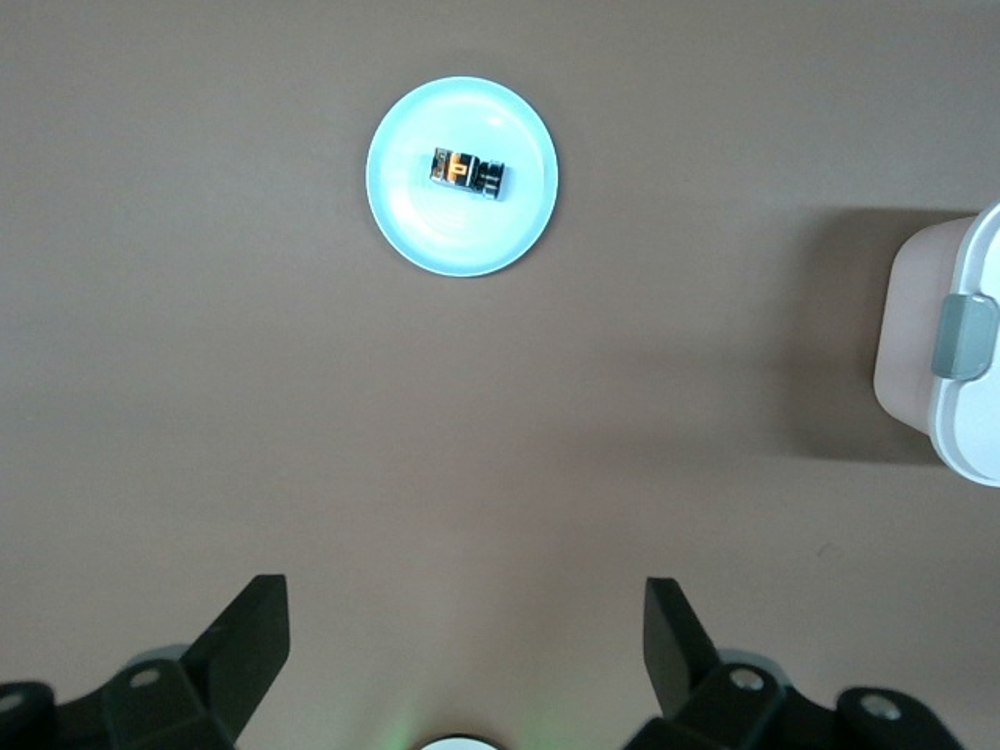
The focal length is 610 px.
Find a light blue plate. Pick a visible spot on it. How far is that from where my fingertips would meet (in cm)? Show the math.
Where the fingertips would meet: at (466, 610), depth ~ 16.4 cm
Light blue plate: at (457, 233), depth ~ 60.2 cm
Ahead = object depth - fingertip depth = 60.2 - 16.4 = 43.8 cm
Right of the fingertips ~ -3.7 cm
Down from the fingertips ~ -20.9 cm
Distance = sqrt(ahead**2 + right**2 + down**2) = sqrt(43.8**2 + (-3.7)**2 + (-20.9)**2) = 48.7 cm
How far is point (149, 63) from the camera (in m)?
0.588
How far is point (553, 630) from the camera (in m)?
0.683
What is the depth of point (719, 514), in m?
0.652
